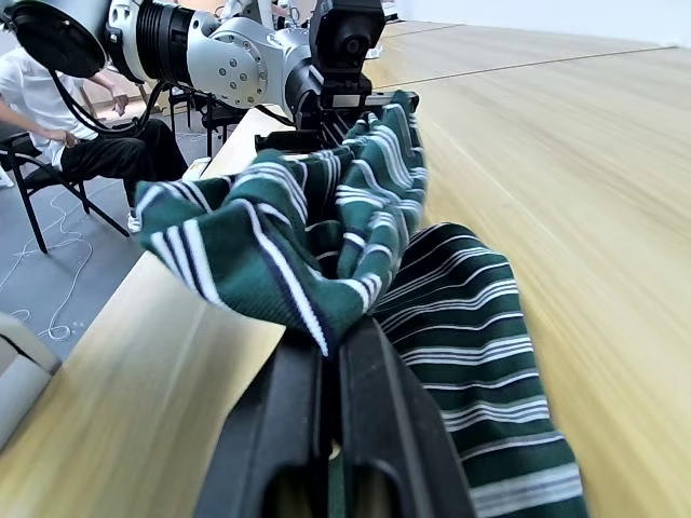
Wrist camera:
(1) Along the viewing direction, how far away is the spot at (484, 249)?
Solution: 0.222 m
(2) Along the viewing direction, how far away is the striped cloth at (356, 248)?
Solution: 0.098 m
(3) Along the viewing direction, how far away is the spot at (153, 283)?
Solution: 0.300 m
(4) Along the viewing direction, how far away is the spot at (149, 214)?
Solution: 0.075 m
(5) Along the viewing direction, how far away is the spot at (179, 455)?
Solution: 0.179 m
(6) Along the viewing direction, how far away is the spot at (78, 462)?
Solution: 0.184 m
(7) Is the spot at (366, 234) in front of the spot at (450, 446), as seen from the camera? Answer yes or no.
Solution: no
